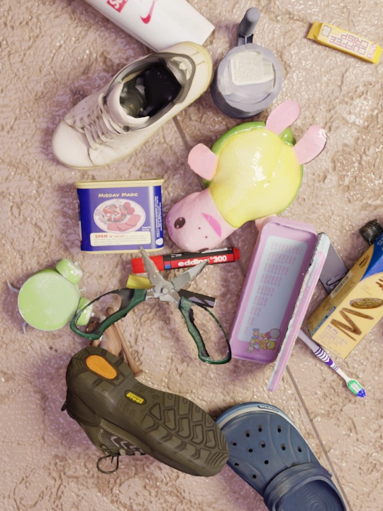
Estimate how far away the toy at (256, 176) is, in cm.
83.7
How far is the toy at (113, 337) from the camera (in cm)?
88.9
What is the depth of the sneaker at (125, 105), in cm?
78.6
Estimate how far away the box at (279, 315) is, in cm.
82.8
